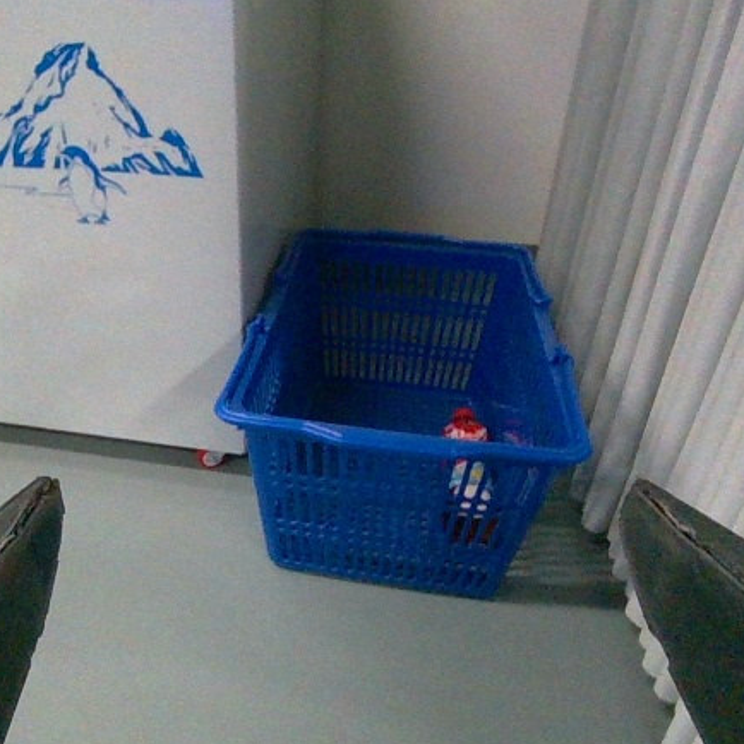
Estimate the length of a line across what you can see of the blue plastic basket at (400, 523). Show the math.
Physical size: about 33.6 cm
Edges: (223, 391), (587, 432)
Size in pixels = sqrt((587 - 223)^2 + (432 - 391)^2) = 366 px
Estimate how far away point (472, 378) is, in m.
1.000
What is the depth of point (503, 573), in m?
0.720
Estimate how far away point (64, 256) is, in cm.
75.4
